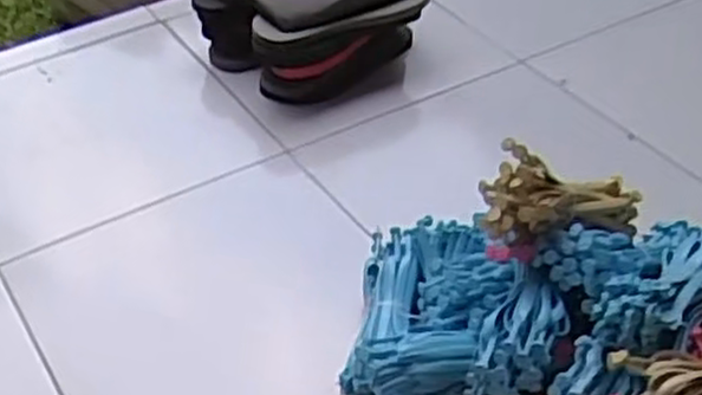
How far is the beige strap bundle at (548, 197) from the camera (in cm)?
81.9
